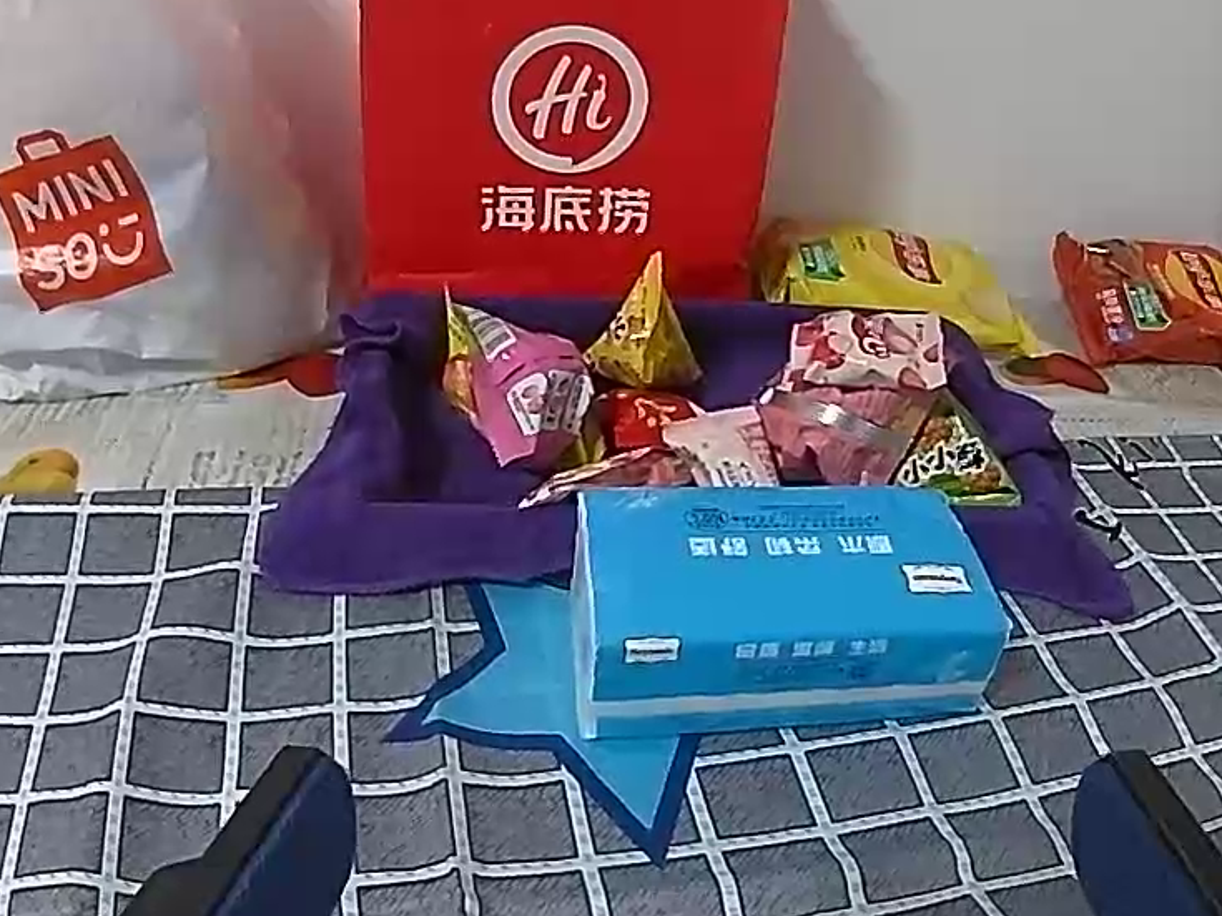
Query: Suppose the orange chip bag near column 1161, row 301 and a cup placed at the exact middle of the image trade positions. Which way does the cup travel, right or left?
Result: right
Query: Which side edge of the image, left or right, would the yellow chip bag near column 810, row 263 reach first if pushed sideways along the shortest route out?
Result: right
